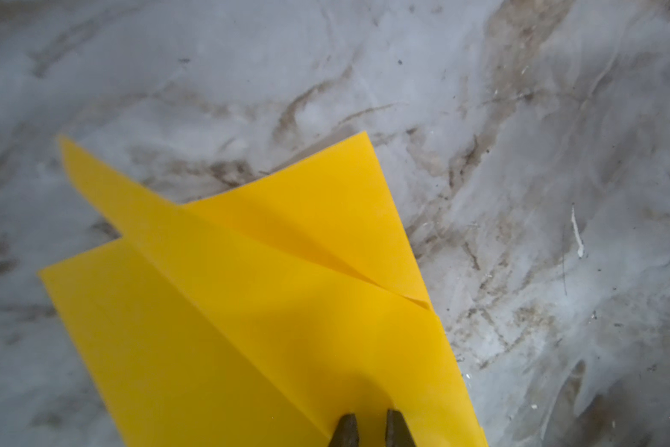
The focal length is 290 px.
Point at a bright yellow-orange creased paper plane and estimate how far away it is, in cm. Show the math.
Location: (249, 320)
Edges: (66, 327), (439, 320)
Size in the image = sqrt((439 - 66)^2 + (327 - 320)^2) = 373 px
Physical size: about 11.0 cm
Distance from the camera = focal length * physical size / size in the image = 290 * 11.0 / 373 = 8.6 cm
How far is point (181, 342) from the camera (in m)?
0.083
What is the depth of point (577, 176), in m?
0.110
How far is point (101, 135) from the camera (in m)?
0.079
